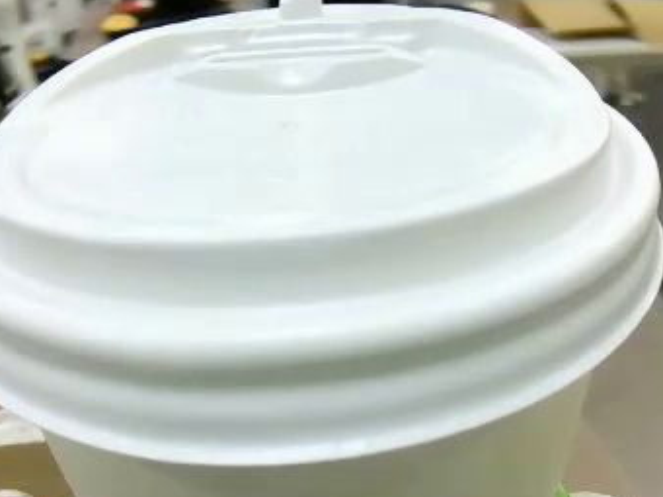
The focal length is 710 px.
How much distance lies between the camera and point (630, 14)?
5.520 ft

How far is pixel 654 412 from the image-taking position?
1.69m

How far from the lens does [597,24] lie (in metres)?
1.63

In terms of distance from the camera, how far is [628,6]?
1.69 m

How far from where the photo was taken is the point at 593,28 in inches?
63.99

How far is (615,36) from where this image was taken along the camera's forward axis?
1.67 m

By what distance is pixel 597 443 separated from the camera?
1.728ft
